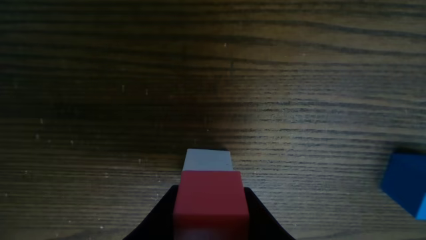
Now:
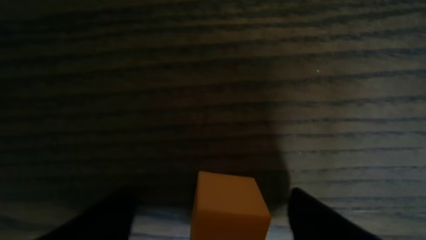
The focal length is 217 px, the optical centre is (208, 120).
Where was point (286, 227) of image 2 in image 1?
on the gripper
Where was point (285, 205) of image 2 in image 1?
on the gripper
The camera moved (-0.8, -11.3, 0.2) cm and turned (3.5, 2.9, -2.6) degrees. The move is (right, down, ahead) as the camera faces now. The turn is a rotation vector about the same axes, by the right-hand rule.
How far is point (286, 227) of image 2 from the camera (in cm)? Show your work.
In image 1: it moves with the camera, so can't triangulate
Depth by eye ≈ 8.4 cm
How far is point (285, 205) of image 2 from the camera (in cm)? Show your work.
In image 1: it moves with the camera, so can't triangulate
Depth by eye ≈ 8.7 cm
